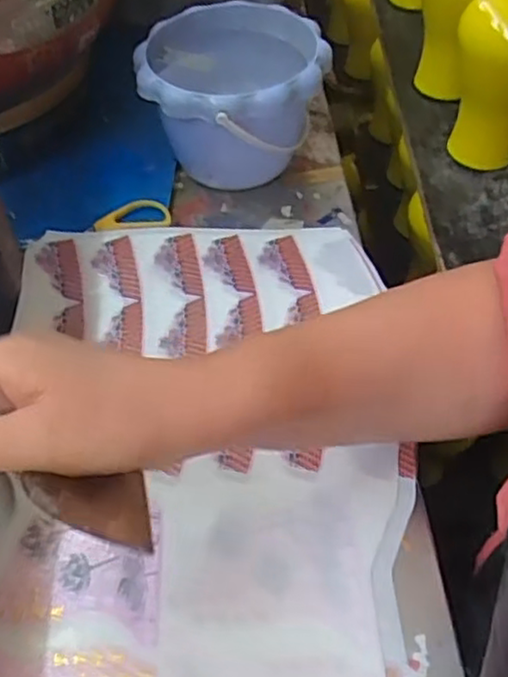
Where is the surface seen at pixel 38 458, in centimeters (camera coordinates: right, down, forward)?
(-8.8, 4.8, 27.6)

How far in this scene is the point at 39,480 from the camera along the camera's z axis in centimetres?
28.0

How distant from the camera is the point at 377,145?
1.200 metres

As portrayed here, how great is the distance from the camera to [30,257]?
534 mm

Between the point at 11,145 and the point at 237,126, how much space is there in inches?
9.09

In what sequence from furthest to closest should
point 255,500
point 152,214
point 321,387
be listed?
point 152,214 > point 255,500 > point 321,387

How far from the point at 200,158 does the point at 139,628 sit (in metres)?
0.366

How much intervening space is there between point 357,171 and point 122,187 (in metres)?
0.710

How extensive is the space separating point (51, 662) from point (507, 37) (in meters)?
0.606

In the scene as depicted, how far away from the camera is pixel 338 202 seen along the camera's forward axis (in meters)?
0.600

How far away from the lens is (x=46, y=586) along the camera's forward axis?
15.82 inches

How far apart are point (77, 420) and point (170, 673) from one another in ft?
0.568

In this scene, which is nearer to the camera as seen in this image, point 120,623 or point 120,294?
point 120,623

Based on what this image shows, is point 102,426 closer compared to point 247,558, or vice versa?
point 102,426

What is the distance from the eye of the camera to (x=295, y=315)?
520 mm

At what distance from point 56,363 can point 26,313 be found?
9.43 inches

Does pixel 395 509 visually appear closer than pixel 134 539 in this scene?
No

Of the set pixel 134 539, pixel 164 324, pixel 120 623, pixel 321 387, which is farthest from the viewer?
pixel 164 324

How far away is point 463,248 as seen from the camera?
2.181ft

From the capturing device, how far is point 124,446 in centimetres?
28.5

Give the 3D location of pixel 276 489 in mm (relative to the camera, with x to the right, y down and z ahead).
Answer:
(14, 93, 433)

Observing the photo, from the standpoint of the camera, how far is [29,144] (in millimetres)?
616

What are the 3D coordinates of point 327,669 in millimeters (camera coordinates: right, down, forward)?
(38, 174, 376)
